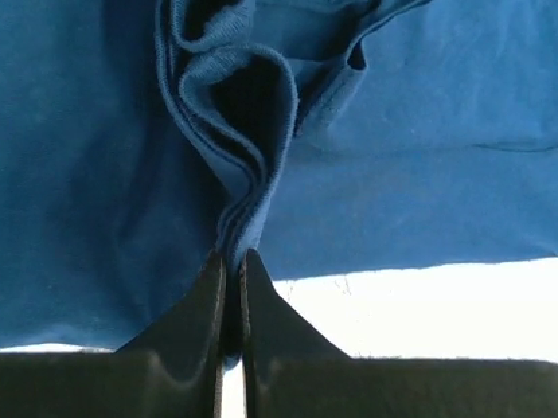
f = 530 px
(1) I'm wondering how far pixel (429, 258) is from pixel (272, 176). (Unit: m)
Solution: Around 0.170 m.
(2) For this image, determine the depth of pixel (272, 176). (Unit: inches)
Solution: Estimated at 5.6 in.
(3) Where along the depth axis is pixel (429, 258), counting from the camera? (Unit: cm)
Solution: I'd say 28.6 cm.
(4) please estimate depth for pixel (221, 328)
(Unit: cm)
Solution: Roughly 8.9 cm from the viewpoint.
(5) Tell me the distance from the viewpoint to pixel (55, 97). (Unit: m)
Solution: Its depth is about 0.155 m.
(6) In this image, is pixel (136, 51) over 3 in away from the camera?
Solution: yes
